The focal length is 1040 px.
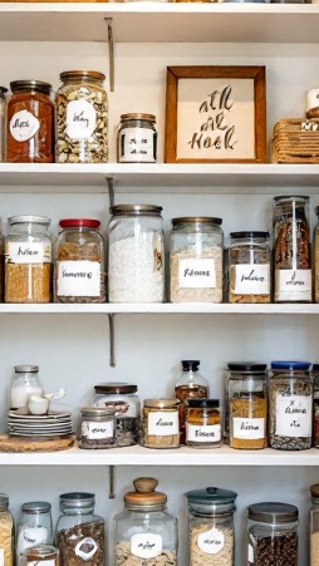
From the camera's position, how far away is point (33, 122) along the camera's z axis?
8.48ft

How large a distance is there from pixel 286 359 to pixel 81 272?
0.63 m

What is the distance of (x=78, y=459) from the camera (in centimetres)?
248

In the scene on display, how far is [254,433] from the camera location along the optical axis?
255cm

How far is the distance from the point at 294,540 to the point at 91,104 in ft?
3.88

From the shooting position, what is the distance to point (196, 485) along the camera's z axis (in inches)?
110

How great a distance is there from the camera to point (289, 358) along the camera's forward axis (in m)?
2.80

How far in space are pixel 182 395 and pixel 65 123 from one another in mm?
746

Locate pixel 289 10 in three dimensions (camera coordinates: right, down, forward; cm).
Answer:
(31, -64, 252)

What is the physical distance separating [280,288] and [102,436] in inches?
22.4

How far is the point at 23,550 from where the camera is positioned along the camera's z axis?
8.66ft

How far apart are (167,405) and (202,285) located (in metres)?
0.31

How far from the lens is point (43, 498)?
2.80 meters

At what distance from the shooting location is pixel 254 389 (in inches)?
101

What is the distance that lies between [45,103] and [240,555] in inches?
50.8

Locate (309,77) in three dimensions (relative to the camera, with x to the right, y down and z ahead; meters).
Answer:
(0.40, -0.54, 2.83)

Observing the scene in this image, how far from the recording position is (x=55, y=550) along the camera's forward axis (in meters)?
2.57

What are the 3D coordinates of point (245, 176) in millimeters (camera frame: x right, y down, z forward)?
(210, -259, 2585)
